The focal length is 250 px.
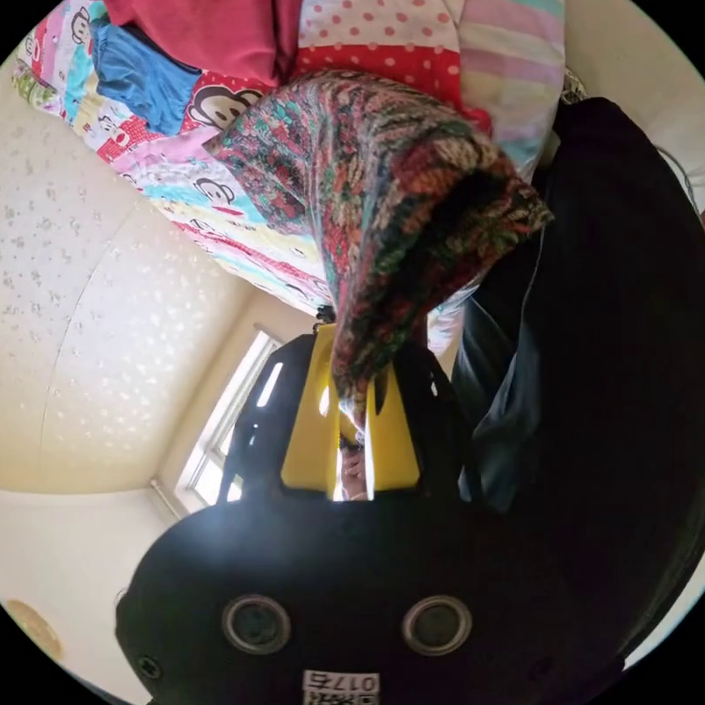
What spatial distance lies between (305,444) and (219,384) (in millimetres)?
2043

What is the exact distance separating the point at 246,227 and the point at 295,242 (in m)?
0.180

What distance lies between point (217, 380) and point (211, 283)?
780 millimetres

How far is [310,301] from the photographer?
3.406 feet

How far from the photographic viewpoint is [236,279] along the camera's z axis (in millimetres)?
1669

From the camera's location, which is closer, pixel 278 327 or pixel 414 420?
pixel 414 420

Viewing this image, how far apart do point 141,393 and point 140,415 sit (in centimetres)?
21.2

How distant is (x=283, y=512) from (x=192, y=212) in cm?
102.5

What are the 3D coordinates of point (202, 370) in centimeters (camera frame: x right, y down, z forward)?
(-122.6, 15.9, 179.7)

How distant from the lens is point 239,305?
1.817 meters

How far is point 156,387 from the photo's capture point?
1.451 metres

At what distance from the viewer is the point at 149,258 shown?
3.305ft

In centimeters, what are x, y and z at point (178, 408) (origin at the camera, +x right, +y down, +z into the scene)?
(-145.0, 48.3, 172.5)

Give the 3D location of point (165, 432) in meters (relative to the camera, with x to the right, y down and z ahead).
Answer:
(-1.593, 0.704, 1.693)

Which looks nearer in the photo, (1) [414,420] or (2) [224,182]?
(1) [414,420]

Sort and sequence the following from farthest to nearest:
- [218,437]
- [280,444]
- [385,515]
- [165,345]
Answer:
[218,437] → [165,345] → [280,444] → [385,515]

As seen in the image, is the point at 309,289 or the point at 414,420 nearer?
the point at 414,420

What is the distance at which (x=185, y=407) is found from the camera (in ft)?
5.879

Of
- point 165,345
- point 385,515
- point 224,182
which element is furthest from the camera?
point 165,345

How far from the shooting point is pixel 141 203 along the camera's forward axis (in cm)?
80.2

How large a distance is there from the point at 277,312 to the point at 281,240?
4.252 feet

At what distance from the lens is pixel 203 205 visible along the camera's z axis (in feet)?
1.917

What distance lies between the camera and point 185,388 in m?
1.712
